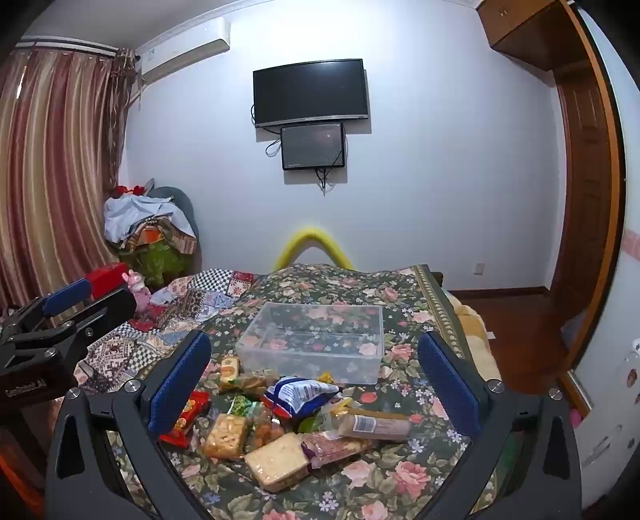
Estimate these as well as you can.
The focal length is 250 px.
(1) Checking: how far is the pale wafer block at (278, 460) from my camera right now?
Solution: about 218 millimetres
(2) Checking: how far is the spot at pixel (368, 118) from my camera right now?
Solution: about 1339 millimetres
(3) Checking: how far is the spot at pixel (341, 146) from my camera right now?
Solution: about 1365 millimetres
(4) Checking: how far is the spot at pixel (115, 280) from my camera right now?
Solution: about 919 millimetres
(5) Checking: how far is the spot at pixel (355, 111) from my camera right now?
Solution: about 1278 millimetres
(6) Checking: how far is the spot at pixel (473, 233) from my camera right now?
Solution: about 1484 millimetres
